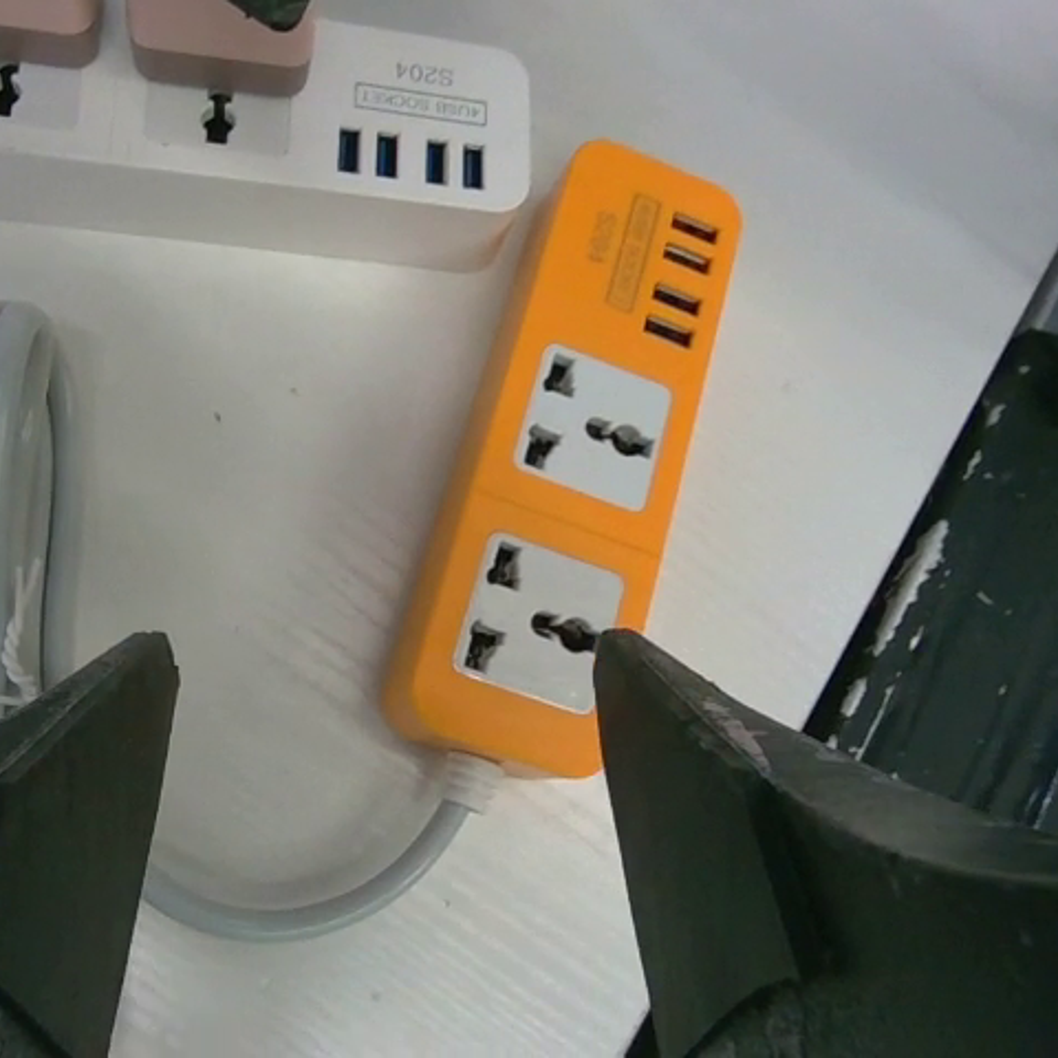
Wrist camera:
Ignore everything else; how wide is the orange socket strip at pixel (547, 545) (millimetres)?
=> approximately 51 millimeters
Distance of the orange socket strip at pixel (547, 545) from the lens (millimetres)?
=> approximately 218 millimeters
